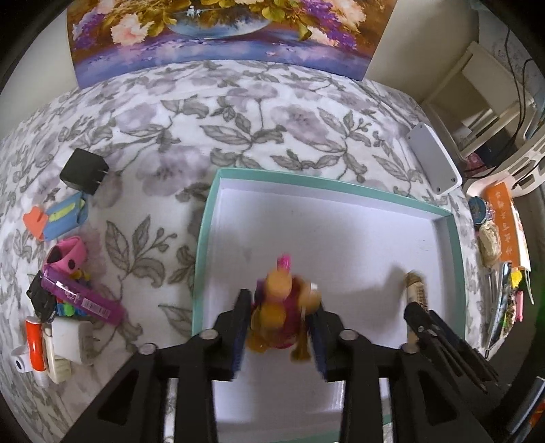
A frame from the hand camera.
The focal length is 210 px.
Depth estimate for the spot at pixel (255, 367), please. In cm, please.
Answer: 14.6 cm.
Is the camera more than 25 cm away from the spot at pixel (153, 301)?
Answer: no
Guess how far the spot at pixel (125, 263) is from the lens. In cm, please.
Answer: The camera is 15.0 cm from the spot at pixel (125, 263).
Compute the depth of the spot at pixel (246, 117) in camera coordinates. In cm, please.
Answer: The camera is 21.5 cm from the spot at pixel (246, 117).
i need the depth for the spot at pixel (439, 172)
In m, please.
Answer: Roughly 0.232 m.
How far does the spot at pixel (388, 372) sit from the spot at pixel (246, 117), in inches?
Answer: They're about 10.3 in apart.
